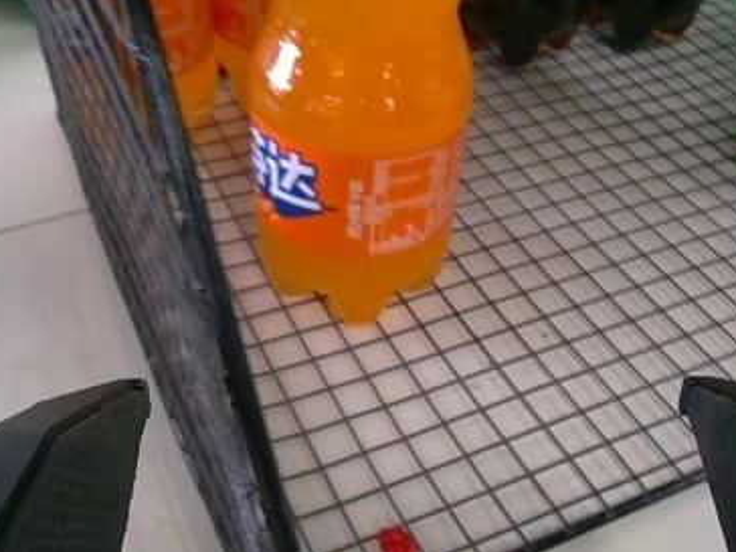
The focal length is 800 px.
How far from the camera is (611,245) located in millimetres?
288

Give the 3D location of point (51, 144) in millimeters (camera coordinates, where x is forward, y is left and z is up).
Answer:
(314, 125, 52)

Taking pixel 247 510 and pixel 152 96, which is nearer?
pixel 152 96

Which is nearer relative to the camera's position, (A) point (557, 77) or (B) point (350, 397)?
(B) point (350, 397)

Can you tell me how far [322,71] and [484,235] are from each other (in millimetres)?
110

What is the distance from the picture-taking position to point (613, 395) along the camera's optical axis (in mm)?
239

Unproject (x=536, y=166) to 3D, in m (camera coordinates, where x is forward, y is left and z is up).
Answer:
(0.320, -0.066, 0.043)

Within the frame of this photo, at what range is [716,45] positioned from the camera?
0.395 metres

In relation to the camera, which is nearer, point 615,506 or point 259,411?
point 259,411

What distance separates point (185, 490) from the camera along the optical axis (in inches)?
8.23

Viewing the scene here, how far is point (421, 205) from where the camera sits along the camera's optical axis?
222mm

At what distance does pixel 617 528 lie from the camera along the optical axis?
0.207 meters

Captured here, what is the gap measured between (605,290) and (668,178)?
0.073 metres

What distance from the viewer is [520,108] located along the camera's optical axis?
0.348m

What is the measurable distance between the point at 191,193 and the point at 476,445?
14.6cm

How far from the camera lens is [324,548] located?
20.0cm

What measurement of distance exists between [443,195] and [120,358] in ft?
0.357
